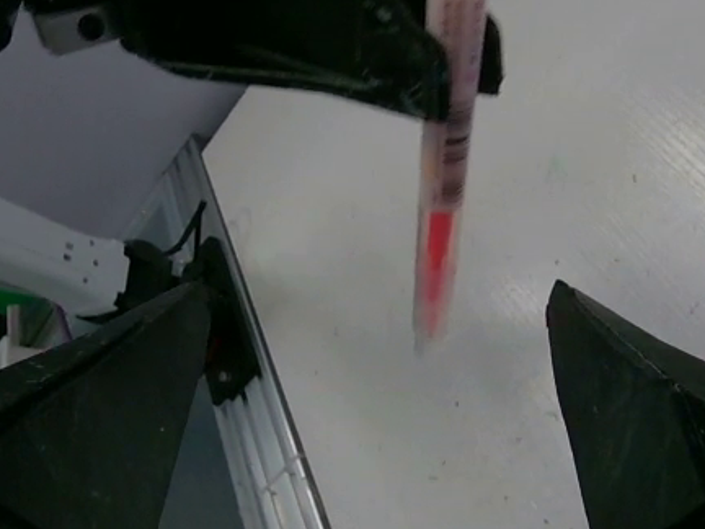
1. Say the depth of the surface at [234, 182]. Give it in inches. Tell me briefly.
The z-distance from the camera to the surface at [234, 182] is 31.0 inches.
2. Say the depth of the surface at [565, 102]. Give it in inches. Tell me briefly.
The z-distance from the camera to the surface at [565, 102] is 18.2 inches.
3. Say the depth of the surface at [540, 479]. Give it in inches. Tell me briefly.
The z-distance from the camera to the surface at [540, 479] is 16.2 inches.
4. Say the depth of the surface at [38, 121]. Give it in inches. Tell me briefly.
The z-distance from the camera to the surface at [38, 121] is 32.0 inches.
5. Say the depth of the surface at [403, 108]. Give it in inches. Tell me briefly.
The z-distance from the camera to the surface at [403, 108] is 4.6 inches.
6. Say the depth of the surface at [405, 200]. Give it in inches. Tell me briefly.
The z-distance from the camera to the surface at [405, 200] is 22.1 inches.
